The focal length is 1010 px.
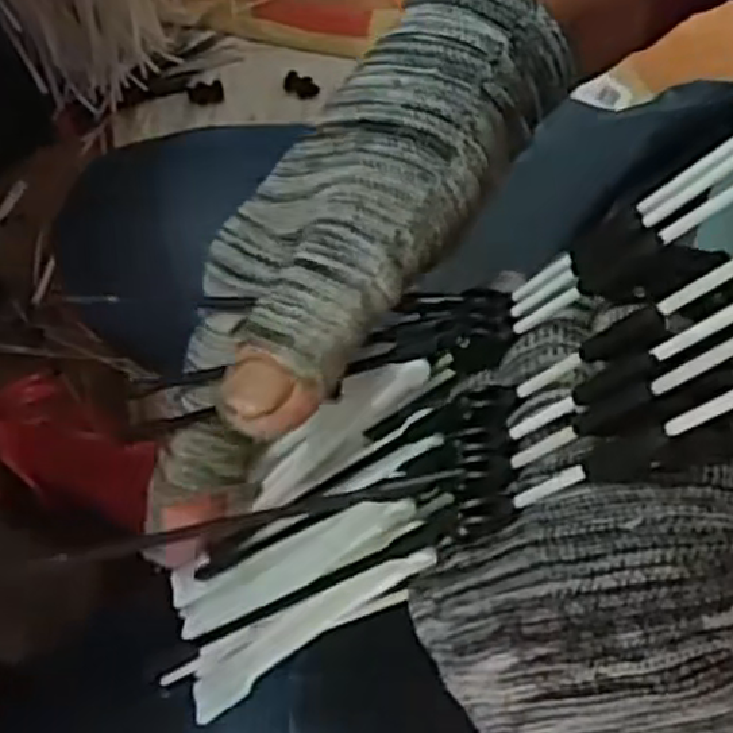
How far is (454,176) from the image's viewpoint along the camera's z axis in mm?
234

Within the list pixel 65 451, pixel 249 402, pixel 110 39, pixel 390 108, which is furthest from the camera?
pixel 110 39

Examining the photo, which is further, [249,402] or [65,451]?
[65,451]

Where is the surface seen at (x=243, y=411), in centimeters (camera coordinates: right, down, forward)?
(-2.5, 0.9, 21.4)

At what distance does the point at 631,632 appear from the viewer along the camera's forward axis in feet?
0.588

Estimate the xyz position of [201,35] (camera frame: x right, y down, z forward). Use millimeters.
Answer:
(-198, -397, 1187)

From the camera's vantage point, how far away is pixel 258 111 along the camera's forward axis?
1178 millimetres

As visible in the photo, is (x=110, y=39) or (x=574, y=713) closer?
(x=574, y=713)

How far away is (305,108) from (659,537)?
1052mm

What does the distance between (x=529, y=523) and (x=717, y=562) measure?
34 millimetres

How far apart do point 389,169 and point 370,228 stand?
1.6cm

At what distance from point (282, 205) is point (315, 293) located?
0.105 ft

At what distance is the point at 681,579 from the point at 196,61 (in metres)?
1.085

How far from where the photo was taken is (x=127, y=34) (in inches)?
41.88

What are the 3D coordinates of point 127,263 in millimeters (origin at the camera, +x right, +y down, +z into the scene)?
(-115, -50, 491)

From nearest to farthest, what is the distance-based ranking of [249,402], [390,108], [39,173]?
[249,402] → [390,108] → [39,173]

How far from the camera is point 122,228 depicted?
1.611ft

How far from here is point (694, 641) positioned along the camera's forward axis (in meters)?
0.179

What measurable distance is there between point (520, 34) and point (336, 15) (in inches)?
39.07

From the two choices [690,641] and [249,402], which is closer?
[690,641]

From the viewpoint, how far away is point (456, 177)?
0.234 m

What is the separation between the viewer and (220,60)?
1.169 metres

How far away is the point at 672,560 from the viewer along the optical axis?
0.176 m
